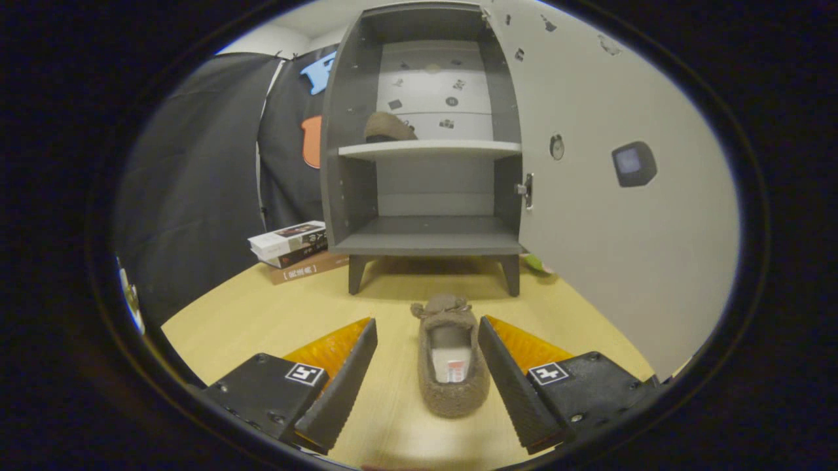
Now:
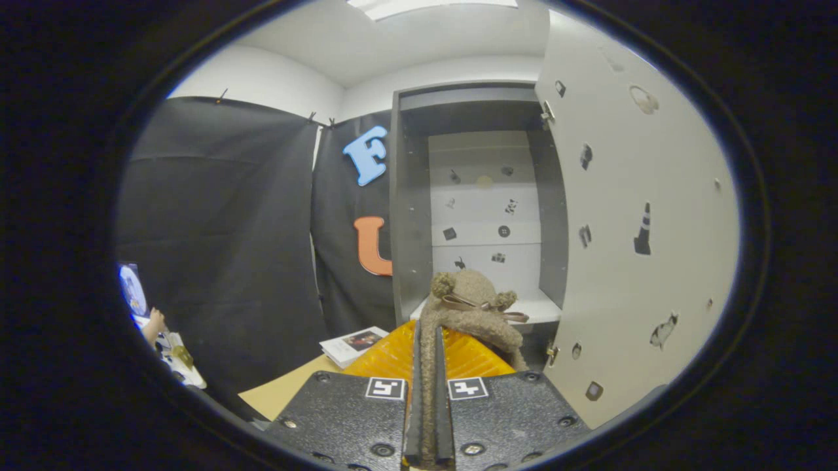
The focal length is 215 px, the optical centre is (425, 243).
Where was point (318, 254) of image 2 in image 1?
[263, 161]
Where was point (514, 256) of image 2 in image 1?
[463, 123]
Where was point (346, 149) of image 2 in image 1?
[303, 70]
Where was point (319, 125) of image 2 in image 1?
[282, 60]
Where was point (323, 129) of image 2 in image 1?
[285, 62]
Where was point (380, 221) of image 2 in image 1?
[326, 118]
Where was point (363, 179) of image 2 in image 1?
[316, 89]
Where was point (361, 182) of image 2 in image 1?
[314, 91]
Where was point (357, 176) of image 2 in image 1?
[310, 88]
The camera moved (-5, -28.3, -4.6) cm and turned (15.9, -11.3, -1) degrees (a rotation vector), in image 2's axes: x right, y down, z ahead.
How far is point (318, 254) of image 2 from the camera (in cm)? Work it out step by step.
Match in image 1: (263, 161)
Lens distortion: too large to triangulate
Depth by eye ≈ 103.2 cm
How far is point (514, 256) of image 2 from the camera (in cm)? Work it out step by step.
Match in image 1: (463, 123)
Lens distortion: too large to triangulate
Depth by eye ≈ 63.5 cm
